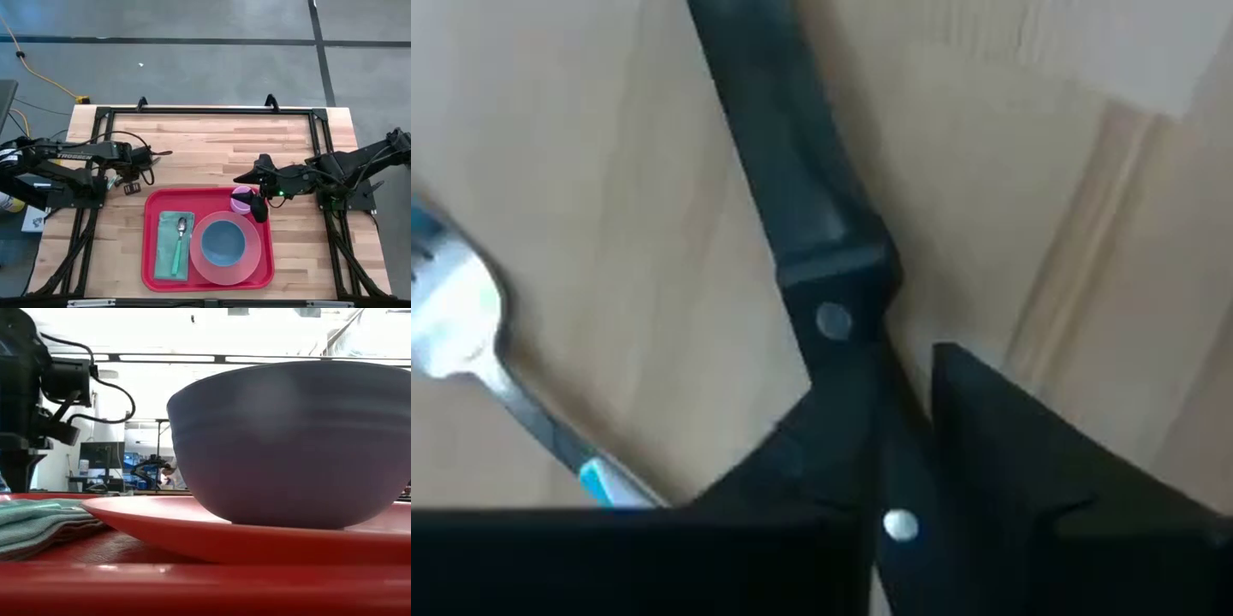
### Should the end effector go left or right so it's aligned with the fork located at (x=432, y=300)? Use a full sentence.
Relative to the gripper, the fork located at (x=432, y=300) is on the left.

### Does the hand's line of travel pass the black-handled knife located at (x=775, y=130) at a distance of 2.4 centimetres or less?
No.

### In the wrist cam, what up/down offset separates the end effector's pointing axis from the fork located at (x=432, y=300)? Use a full sentence.
For the arm to point straight at the fork located at (x=432, y=300), its up/down shift in the gripper's own frame is 0.4 centimetres up.

